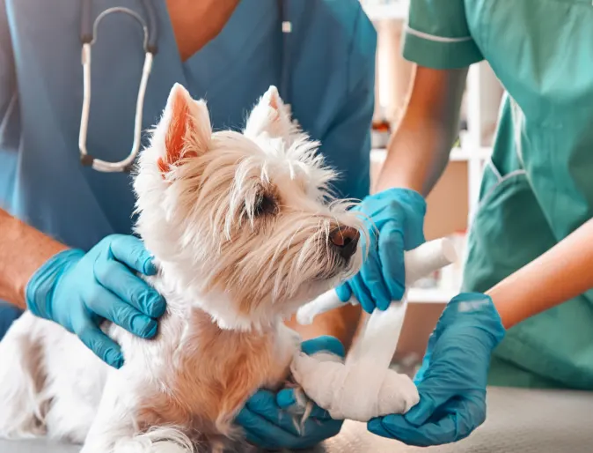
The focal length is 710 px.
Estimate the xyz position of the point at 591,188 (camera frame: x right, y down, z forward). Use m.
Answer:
(0.45, -0.06, 1.07)

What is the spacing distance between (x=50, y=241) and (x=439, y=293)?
175cm

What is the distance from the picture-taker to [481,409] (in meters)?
0.82

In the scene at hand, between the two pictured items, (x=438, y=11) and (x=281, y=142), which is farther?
(x=438, y=11)

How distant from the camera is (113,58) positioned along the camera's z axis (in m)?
1.10

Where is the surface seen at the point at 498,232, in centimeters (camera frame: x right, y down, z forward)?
(35, 1, 124)

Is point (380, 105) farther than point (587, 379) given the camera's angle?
Yes

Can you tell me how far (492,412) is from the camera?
104 cm

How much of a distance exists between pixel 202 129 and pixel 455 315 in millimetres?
399

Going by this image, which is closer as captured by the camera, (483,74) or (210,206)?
(210,206)

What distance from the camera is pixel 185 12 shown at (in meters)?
1.15

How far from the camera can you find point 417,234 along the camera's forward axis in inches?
39.2

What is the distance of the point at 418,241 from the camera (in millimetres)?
1008

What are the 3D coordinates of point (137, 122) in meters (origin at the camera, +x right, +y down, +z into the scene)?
(-0.23, -0.15, 1.03)

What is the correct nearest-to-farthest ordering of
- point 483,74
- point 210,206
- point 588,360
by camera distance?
1. point 210,206
2. point 588,360
3. point 483,74

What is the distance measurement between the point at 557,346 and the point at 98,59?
0.85 metres

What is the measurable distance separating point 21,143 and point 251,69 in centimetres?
38

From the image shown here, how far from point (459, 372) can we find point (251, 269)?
280 millimetres

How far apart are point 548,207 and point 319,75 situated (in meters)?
0.43

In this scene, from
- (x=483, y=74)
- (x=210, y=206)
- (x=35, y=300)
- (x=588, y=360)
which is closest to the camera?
(x=210, y=206)

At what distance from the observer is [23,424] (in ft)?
3.21

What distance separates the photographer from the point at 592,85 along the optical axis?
101cm

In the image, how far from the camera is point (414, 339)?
244cm
